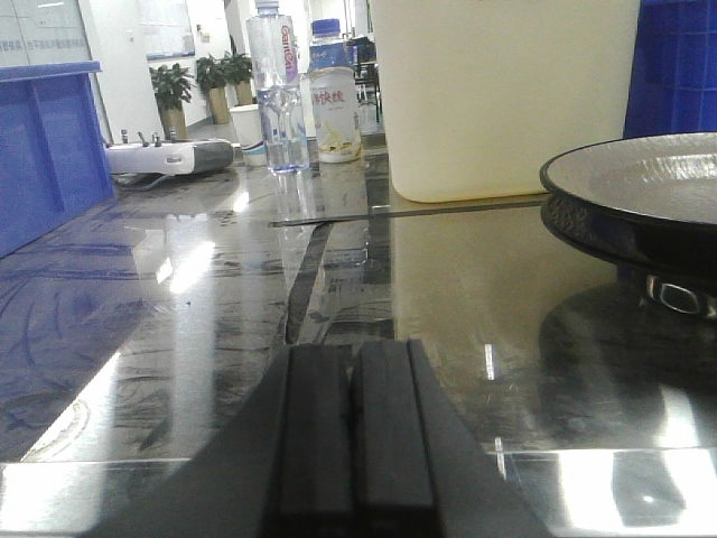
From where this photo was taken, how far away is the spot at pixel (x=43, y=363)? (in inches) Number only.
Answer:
13.2
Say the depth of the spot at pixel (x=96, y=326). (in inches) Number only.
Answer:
14.7
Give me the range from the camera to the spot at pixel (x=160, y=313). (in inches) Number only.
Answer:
15.1
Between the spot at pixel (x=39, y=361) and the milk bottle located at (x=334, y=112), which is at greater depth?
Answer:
milk bottle located at (x=334, y=112)
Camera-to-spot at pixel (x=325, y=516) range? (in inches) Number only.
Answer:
2.8
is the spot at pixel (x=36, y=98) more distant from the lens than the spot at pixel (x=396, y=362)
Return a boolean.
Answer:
True
